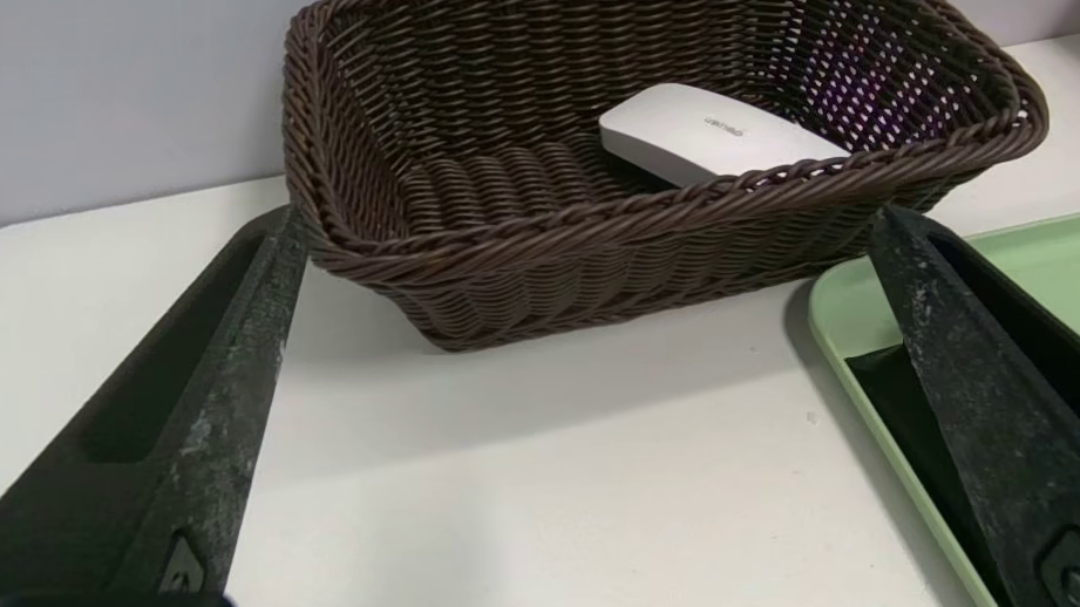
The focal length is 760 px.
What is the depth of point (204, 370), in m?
0.08
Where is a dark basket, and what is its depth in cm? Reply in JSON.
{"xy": [599, 240], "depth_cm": 26.4}
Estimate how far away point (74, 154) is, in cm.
42.1
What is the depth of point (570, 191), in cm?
40.9
